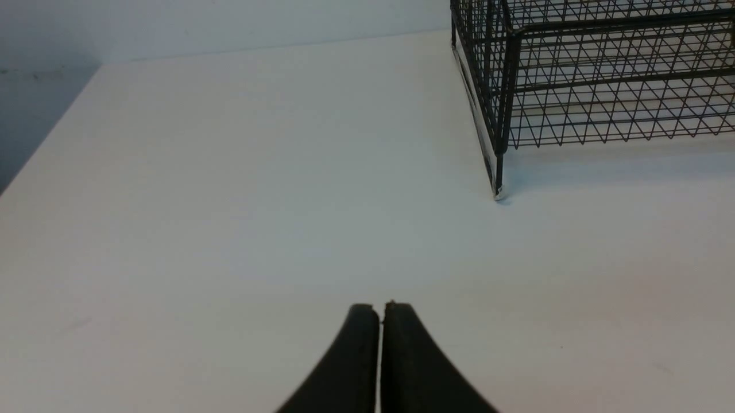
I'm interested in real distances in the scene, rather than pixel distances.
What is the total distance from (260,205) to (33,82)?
14.87 inches

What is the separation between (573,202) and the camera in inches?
13.94

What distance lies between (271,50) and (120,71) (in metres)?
0.161

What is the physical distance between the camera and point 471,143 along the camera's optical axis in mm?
411

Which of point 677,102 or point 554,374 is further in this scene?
point 677,102

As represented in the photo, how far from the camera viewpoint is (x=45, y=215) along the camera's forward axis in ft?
1.283

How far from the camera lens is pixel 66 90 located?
22.17 inches

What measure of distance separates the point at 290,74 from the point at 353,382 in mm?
476

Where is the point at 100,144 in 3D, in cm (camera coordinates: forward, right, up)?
(45.6, -23.6, 6.0)

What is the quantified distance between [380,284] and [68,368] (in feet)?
0.595

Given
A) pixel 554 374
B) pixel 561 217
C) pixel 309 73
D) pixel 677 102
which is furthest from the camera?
pixel 309 73

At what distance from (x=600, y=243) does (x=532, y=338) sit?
0.087 meters

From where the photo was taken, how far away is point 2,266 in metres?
0.354

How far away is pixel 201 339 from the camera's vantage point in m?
0.297

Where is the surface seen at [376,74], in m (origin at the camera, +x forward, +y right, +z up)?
(0.505, 0.006, 0.135)

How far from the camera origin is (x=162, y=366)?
286mm

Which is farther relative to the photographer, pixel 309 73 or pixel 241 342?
pixel 309 73

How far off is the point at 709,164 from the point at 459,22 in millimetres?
243

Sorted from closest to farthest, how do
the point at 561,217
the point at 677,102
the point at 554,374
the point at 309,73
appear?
1. the point at 554,374
2. the point at 561,217
3. the point at 677,102
4. the point at 309,73

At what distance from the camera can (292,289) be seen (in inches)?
12.55

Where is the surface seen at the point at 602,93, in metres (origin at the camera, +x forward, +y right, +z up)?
(0.443, 0.197, 0.101)

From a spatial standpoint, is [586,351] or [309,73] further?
[309,73]

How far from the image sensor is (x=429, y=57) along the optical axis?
52.2cm
